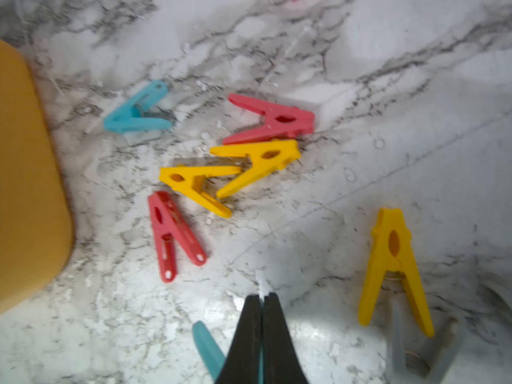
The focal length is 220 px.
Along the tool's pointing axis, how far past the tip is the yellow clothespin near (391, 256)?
1.4 centimetres.

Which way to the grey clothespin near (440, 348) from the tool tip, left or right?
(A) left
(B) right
(B)

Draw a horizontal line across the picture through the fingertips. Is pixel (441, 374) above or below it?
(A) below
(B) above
(A)

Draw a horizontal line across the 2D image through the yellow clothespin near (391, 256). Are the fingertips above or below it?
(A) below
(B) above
(A)

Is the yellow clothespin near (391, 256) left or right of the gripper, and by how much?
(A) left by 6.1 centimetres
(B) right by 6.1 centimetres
(B)

